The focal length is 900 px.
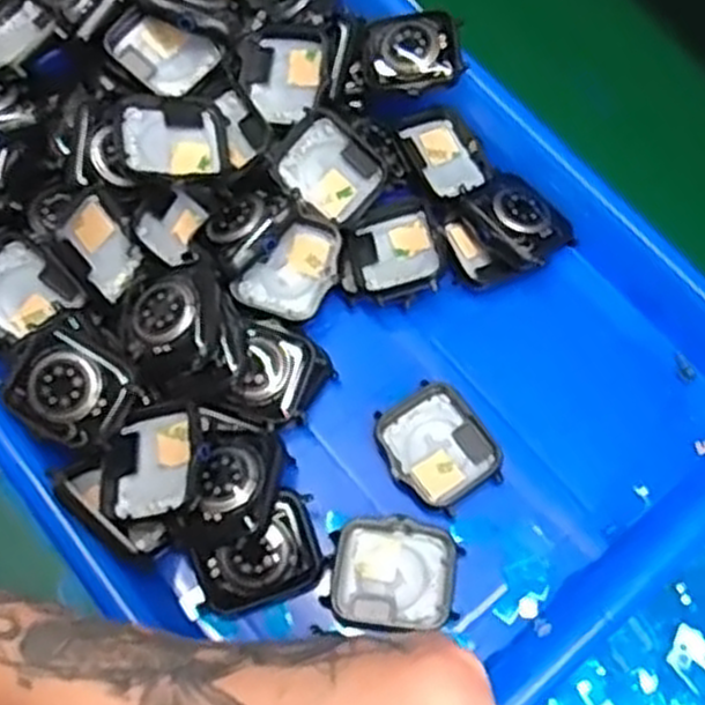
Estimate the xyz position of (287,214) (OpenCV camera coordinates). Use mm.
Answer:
(-25, -54, 354)

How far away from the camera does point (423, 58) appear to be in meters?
0.38

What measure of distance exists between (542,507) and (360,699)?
14.1cm

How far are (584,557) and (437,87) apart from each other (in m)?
0.20

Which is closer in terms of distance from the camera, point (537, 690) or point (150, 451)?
point (537, 690)

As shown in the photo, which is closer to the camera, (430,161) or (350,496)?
(350,496)

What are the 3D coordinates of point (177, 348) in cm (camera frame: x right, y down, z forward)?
(-6.3, -0.2, 33.5)

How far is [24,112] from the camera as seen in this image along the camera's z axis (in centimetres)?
36.3

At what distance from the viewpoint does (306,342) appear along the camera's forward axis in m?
0.35

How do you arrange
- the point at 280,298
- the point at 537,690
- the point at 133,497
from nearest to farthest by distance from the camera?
the point at 537,690 → the point at 133,497 → the point at 280,298

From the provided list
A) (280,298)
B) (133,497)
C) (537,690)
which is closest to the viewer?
(537,690)

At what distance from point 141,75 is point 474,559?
9.39 inches

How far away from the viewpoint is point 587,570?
0.33 m

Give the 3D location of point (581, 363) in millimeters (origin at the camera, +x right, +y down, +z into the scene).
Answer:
(96, 5, 372)

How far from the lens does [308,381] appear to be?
349mm

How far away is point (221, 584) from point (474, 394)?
12.3 centimetres

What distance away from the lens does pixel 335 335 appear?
372 millimetres

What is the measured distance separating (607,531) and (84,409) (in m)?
0.20

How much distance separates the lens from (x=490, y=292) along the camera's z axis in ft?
1.24

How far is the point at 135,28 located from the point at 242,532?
213mm

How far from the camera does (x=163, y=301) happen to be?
0.34 m

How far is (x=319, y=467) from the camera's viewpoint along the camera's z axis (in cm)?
35.2

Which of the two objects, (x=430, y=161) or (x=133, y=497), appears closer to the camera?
(x=133, y=497)
